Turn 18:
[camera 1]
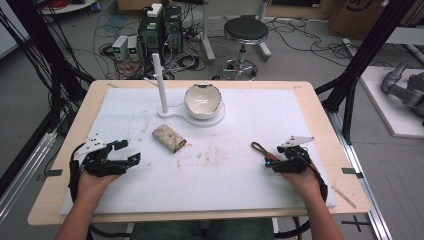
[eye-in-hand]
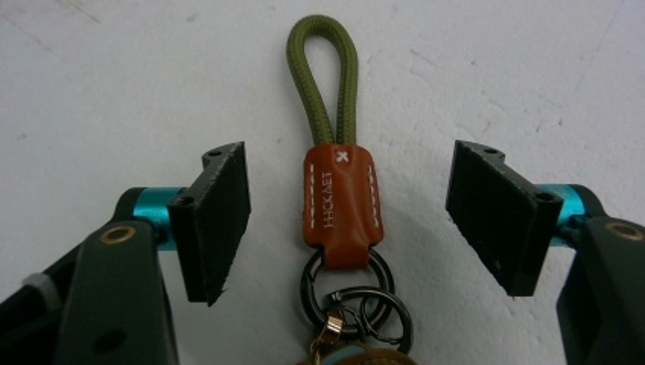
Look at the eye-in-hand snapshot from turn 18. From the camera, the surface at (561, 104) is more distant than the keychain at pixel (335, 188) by 0.03 m.
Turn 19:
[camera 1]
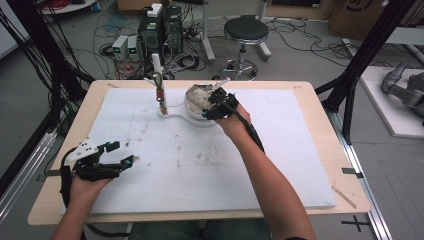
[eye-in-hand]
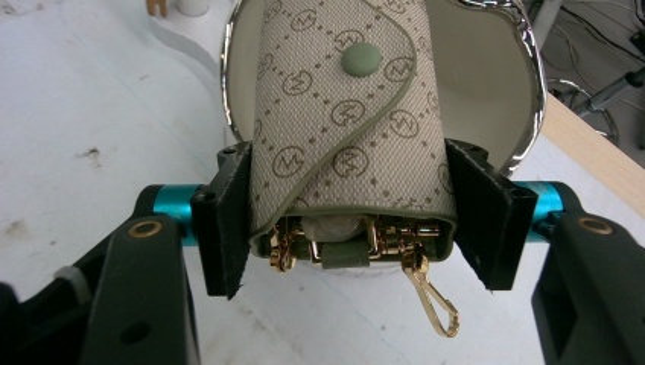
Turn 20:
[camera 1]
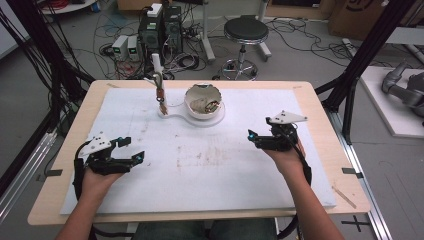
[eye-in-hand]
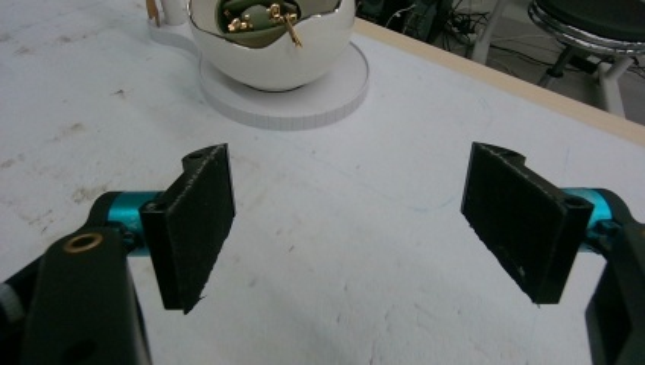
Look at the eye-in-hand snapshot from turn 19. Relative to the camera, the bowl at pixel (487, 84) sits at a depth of 0.14 m.
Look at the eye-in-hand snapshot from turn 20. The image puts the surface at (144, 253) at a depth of 0.08 m.
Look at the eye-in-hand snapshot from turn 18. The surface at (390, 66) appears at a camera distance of 0.14 m.
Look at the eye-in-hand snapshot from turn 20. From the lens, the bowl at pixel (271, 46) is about 0.23 m away.
